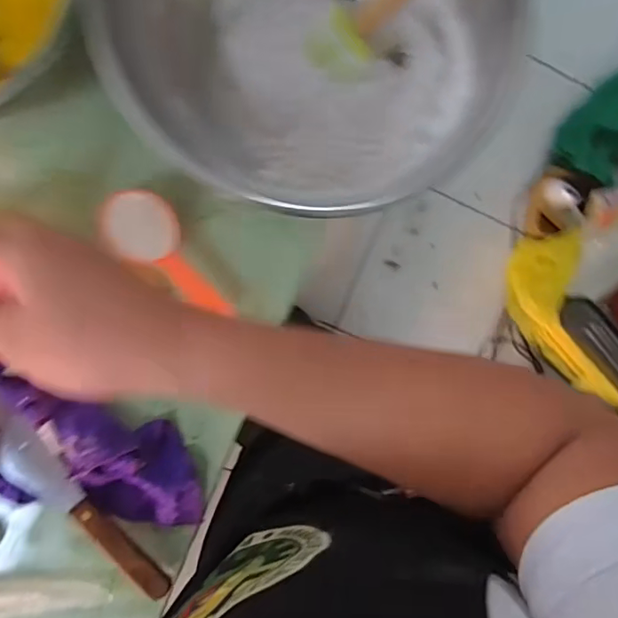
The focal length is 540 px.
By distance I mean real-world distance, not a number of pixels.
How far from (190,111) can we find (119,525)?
1.157 feet

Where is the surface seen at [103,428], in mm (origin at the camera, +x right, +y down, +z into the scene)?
(-171, 100, 458)

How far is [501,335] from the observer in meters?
1.302

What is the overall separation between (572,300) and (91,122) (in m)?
0.963

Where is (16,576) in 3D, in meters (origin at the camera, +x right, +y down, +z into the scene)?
(-0.259, 0.238, 0.489)

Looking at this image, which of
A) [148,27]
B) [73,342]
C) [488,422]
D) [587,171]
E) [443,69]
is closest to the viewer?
[73,342]

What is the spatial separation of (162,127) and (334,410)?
25.9 cm

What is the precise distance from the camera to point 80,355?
0.238 metres

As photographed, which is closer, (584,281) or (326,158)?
(326,158)

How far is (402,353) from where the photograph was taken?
0.274 metres

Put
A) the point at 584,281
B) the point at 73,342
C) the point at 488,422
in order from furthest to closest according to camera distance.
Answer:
1. the point at 584,281
2. the point at 488,422
3. the point at 73,342

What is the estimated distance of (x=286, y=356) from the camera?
0.267 m

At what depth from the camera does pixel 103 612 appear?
0.488 m

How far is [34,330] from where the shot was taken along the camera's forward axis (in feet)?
0.775

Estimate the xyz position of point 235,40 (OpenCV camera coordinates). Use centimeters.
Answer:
(-6.5, -23.9, 48.4)

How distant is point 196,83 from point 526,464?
35.3cm

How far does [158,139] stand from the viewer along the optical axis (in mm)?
405

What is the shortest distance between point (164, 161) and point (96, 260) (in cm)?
18.4

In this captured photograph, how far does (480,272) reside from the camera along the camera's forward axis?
51.18 inches

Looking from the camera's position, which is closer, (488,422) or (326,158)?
(488,422)

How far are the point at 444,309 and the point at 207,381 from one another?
1.105m

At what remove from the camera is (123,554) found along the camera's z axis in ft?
1.544
